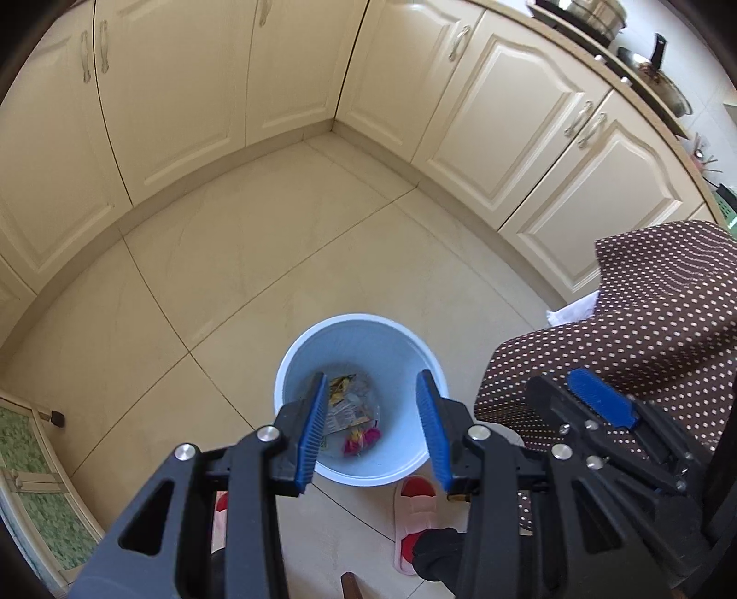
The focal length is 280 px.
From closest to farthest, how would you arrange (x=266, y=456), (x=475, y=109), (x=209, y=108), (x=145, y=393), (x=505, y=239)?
(x=266, y=456) < (x=145, y=393) < (x=209, y=108) < (x=475, y=109) < (x=505, y=239)

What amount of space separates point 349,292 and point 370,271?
0.09 meters

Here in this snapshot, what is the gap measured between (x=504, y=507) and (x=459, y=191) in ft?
3.14

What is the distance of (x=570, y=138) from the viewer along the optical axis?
0.51m

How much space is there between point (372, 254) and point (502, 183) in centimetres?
45.8

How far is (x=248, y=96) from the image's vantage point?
591 millimetres

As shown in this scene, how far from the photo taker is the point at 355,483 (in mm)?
288

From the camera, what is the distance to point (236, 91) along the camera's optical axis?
21.53 inches

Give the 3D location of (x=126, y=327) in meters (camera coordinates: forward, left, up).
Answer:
(0.469, 0.552, -0.048)

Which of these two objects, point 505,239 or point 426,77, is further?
point 505,239

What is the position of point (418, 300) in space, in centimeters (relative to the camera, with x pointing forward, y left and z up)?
(73.0, -12.6, 1.6)

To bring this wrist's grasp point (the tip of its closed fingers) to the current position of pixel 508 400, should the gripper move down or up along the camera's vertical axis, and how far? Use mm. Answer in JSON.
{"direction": "down", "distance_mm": 92}

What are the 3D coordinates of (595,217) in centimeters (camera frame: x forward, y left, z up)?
(58.9, -63.7, 25.1)

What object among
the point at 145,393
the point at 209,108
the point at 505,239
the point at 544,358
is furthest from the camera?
the point at 505,239

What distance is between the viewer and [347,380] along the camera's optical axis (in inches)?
20.87

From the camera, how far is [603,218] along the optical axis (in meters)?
0.57

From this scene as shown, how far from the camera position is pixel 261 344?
560 millimetres

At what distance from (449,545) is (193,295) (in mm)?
708

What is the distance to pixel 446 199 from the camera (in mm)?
921

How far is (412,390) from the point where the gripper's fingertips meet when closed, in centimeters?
34.0

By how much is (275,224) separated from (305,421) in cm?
71.3

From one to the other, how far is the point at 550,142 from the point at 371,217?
0.57 meters

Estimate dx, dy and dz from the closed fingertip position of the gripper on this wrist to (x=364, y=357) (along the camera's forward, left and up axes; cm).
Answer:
(36.0, 1.0, -5.3)

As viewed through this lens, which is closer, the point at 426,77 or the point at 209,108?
the point at 209,108

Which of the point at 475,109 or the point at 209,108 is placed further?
the point at 475,109

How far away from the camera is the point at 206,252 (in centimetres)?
61.4

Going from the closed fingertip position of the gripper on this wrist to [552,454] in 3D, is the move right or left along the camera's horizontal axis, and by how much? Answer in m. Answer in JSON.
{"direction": "right", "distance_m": 0.052}
